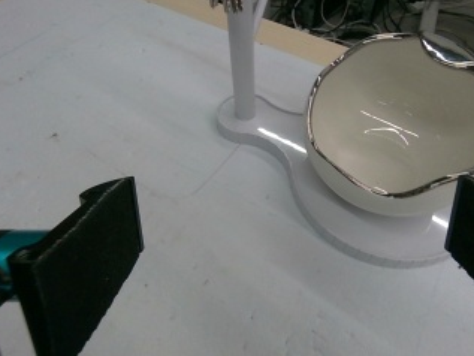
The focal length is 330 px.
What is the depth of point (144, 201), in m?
0.285
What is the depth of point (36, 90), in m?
0.371
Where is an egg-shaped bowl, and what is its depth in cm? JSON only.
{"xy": [407, 105], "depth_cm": 27.2}
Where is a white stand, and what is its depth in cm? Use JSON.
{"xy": [388, 241], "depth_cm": 25.1}
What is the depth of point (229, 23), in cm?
24.6
